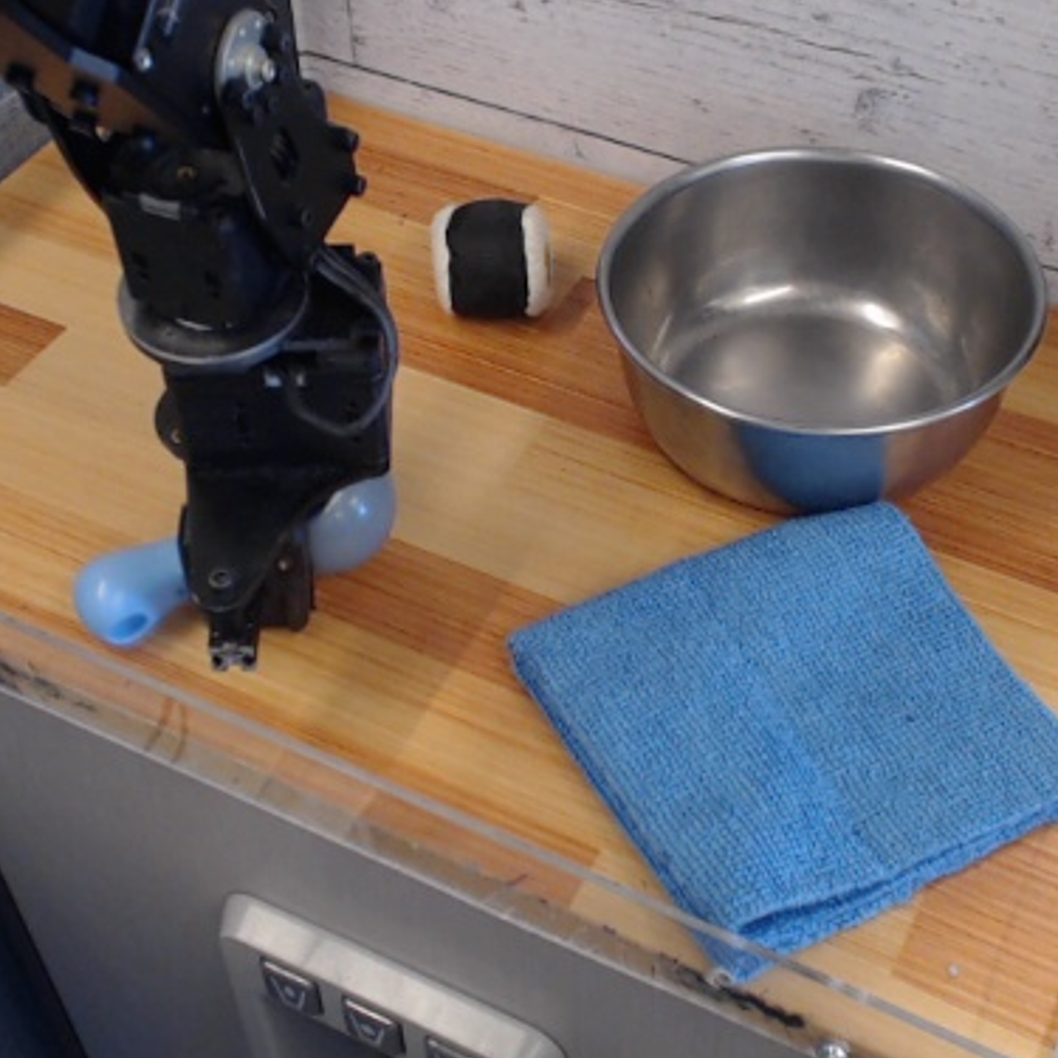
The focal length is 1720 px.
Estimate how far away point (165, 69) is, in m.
0.283
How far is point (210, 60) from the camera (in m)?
0.296
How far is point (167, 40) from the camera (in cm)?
28.2
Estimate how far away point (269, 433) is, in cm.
38.1
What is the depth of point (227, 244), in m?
0.334
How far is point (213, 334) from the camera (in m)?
0.355
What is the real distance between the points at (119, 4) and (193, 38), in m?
0.014
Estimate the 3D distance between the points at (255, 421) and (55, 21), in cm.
13.2
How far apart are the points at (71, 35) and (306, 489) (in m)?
0.142
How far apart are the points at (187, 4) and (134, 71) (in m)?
0.016
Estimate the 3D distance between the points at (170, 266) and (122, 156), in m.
0.023
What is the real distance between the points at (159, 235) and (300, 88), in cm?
4.2
